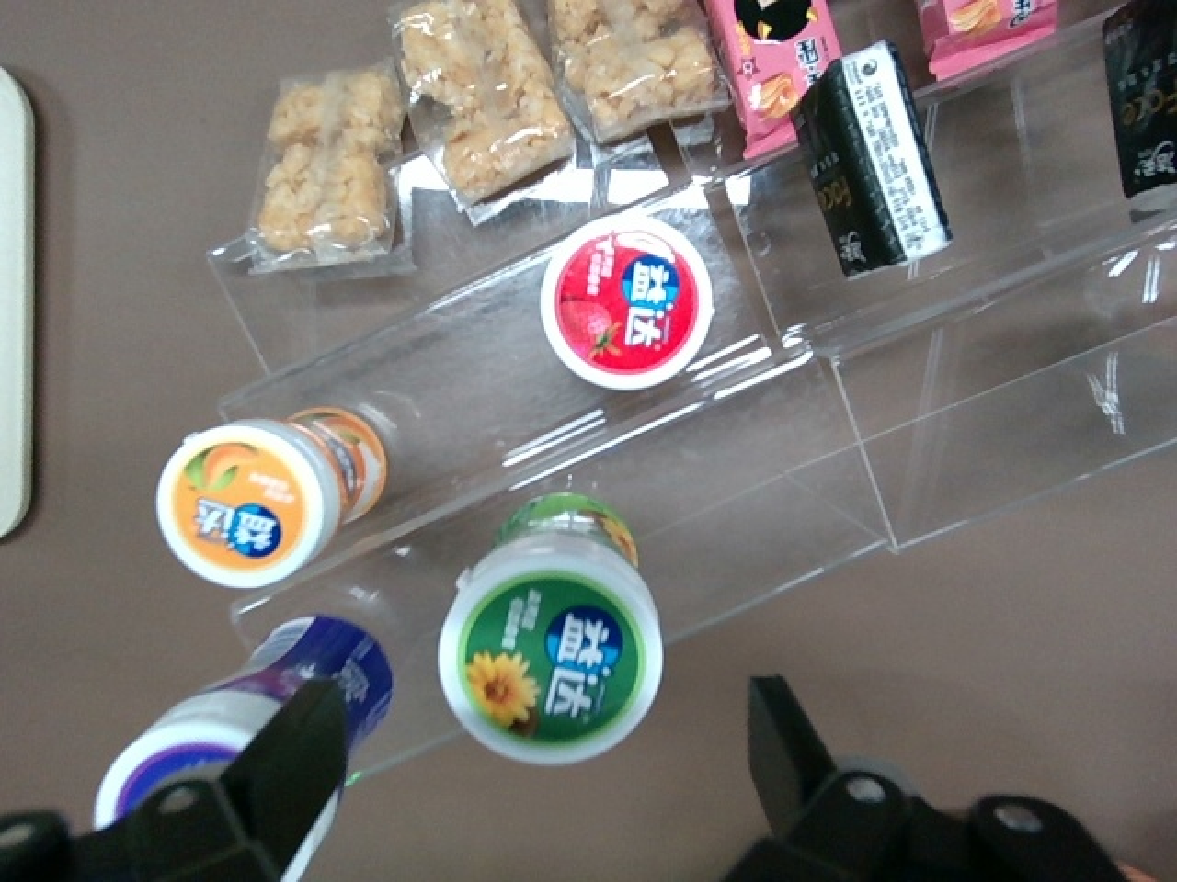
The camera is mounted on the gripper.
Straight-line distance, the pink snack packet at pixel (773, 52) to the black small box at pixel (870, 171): 103 mm.
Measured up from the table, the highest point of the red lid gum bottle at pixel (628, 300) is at 171 mm.
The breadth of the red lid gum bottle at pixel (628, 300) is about 54 mm.
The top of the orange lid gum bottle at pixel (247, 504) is 173 mm above the table.
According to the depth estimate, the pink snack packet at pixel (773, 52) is 312 mm from the camera.
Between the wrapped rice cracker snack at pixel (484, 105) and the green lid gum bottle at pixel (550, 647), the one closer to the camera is the green lid gum bottle.
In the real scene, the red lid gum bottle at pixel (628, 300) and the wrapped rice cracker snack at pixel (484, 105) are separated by 178 mm, point to point.
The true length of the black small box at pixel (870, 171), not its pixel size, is 72 mm.
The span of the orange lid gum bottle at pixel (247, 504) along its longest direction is 92 mm.
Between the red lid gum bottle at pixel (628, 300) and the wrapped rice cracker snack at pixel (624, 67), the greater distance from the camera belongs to the wrapped rice cracker snack.
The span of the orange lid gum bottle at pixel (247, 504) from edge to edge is 52 mm.
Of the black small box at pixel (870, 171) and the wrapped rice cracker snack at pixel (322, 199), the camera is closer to the black small box.
